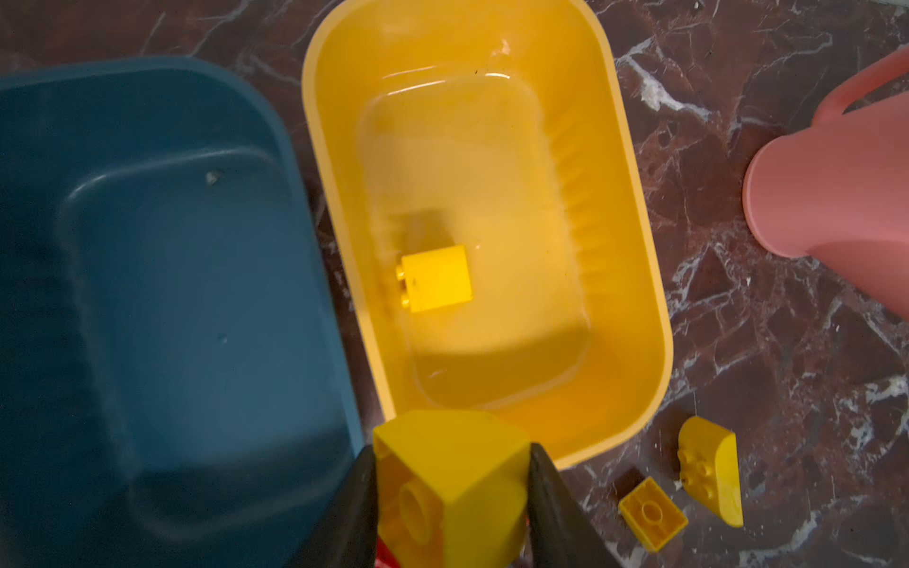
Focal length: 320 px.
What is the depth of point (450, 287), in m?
0.19
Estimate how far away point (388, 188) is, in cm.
21.3
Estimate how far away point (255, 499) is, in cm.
20.3
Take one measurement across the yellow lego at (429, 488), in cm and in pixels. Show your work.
True span: about 3.8 cm
Opposite edges: (377, 488), (527, 488)
Apparent span = 527 - 377 = 150 px
